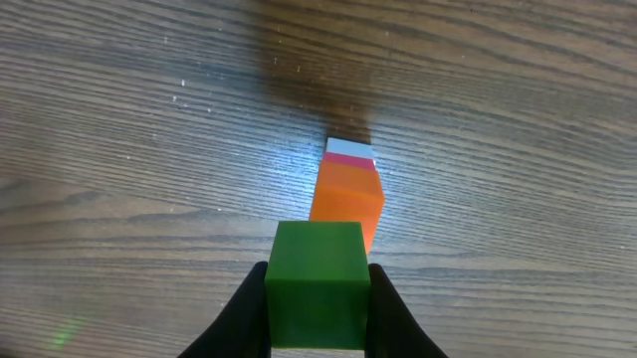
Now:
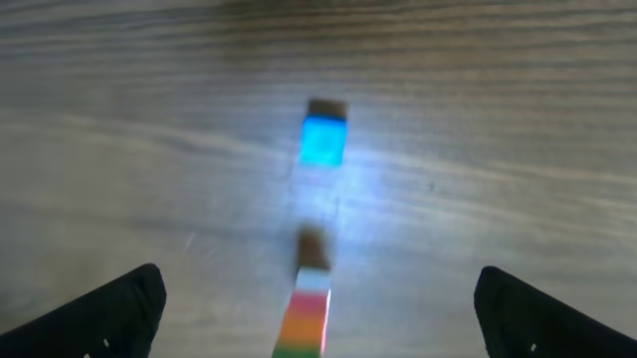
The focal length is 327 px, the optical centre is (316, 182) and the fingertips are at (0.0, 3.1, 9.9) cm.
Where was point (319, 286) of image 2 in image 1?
[360, 154]
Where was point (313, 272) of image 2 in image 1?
[348, 143]
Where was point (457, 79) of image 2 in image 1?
out of view
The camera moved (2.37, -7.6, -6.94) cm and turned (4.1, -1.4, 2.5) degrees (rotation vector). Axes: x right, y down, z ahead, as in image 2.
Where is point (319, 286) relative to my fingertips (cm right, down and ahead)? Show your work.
In image 1: (360, 154)
Lens distortion: small
With the camera's turn undone = (360, 154) rotated by (-4.1, 1.4, -2.5) degrees = (367, 175)
Shift in y = 175 − 286 = -111 px
Pixels from centre = 175 − 182 = -7 px
Depth = (focal length × move down − pixels from centre × move ahead) ÷ shift = (327 × (-7.6) − (-7) × (-6.94)) ÷ (-111) = (-2485.2 − 48.58) ÷ (-111) = -2533.78 ÷ (-111) = 22.8 cm
Right of the camera = (x − centre x) × depth ÷ focal length = (319 − 316) × 22.8 ÷ 327 = 0.2 cm
Down from the camera = (y − centre y) × depth ÷ focal length = (286 − 182) × 22.8 ÷ 327 = 7.3 cm
From the fingertips = (right, down, depth) − fingertips = (0.2, 7.3, 22.8) − (0.0, 3.1, 9.9) = (0.2, 4.2, 12.9) cm
Between the fingers? no
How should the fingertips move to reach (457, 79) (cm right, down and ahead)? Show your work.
In image 1: out of view, so can't triangulate
Estimated depth ≈ 21.5 cm
Right of the camera = (x − centre x) × depth ÷ focal length = (457 − 316) × 21.5 ÷ 327 = 9.3 cm
Down from the camera = (y − centre y) × depth ÷ focal length = (79 − 182) × 21.5 ÷ 327 = -6.8 cm
From the fingertips = (right, down, depth) − fingertips = (9.3, -6.8, 21.5) − (0.0, 3.1, 9.9) = (9.3, -9.9, 11.6) cm
Between the fingers? no
